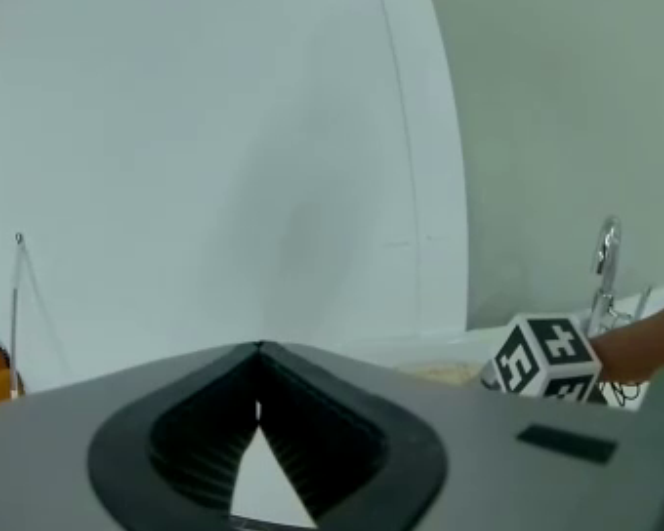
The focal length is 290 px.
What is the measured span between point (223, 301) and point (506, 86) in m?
0.85

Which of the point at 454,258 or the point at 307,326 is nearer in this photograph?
the point at 454,258

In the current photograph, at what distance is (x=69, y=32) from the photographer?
1.346ft

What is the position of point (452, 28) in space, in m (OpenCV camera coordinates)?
(0.332, -0.555, 0.579)

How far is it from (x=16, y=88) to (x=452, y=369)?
1.37 m

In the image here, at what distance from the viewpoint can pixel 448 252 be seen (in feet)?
1.80

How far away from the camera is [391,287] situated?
57.7cm

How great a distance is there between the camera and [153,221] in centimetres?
56.3

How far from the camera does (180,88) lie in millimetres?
471

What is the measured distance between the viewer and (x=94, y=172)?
532mm

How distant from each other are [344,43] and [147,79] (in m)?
0.43

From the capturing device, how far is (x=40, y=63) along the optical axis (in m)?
0.43

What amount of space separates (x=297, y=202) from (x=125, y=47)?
1.796ft

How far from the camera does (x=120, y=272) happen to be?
608 millimetres

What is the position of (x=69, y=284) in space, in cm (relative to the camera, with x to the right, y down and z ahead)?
(-72.6, 9.0, 63.3)

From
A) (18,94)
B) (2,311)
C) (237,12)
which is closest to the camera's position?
(237,12)

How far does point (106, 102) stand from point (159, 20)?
23.4 cm

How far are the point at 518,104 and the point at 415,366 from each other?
65.3 centimetres

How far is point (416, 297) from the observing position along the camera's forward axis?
58.0 centimetres

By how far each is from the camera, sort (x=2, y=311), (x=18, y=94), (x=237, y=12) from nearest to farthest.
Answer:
(x=237, y=12), (x=18, y=94), (x=2, y=311)

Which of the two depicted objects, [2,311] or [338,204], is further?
[2,311]

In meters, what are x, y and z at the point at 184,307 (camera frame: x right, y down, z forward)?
(-0.329, 0.107, 0.622)

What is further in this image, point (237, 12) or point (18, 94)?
point (18, 94)
